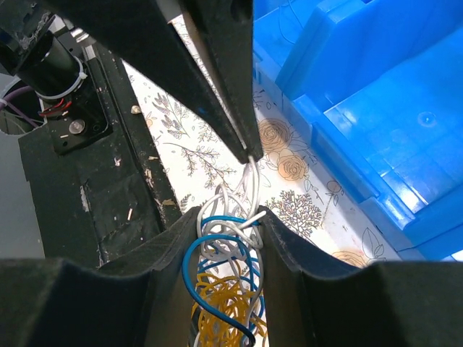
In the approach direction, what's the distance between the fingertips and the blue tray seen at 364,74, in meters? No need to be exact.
The blue tray seen at 364,74: 0.16 m.
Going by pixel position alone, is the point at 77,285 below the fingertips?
Yes.
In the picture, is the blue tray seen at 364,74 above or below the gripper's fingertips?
The blue tray seen at 364,74 appears above the gripper's fingertips in the picture.
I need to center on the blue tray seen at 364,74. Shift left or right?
Right!
